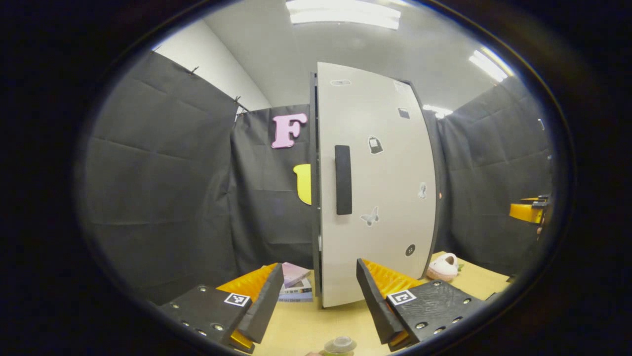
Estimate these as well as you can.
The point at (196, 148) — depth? 804 mm
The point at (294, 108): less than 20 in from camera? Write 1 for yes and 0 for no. 0
